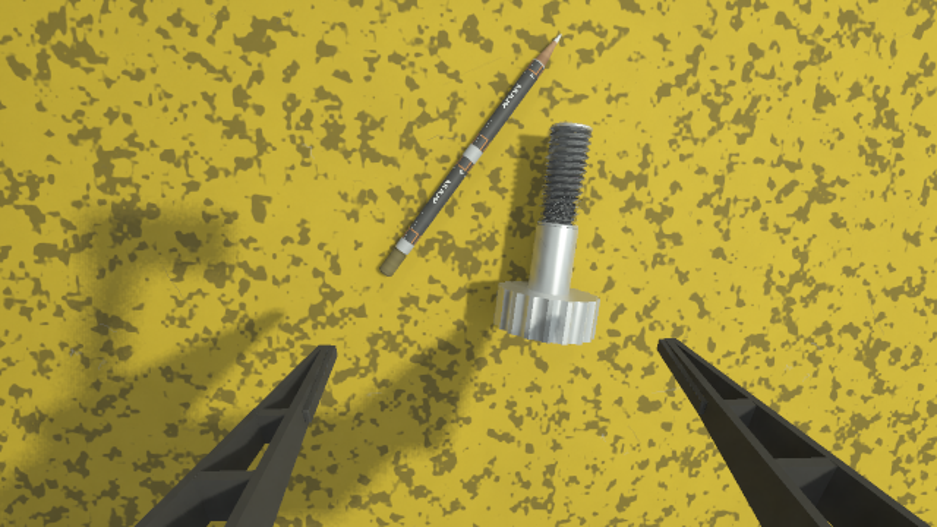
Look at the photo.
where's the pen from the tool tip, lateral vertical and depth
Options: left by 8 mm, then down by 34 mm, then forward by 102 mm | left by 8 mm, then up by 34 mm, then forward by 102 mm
left by 8 mm, then up by 34 mm, then forward by 102 mm
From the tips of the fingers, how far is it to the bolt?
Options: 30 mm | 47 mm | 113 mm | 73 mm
73 mm
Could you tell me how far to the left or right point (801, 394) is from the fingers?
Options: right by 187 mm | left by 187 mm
right by 187 mm
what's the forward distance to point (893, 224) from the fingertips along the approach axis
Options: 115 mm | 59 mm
115 mm
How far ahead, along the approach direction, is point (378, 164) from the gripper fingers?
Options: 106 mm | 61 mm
106 mm
